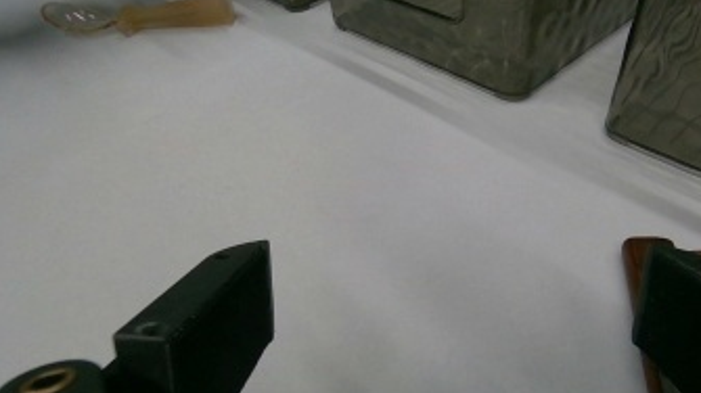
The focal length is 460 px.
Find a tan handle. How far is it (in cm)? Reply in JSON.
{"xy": [199, 11], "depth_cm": 30.6}
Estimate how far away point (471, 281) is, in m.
0.154
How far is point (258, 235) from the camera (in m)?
0.178
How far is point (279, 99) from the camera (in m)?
0.244
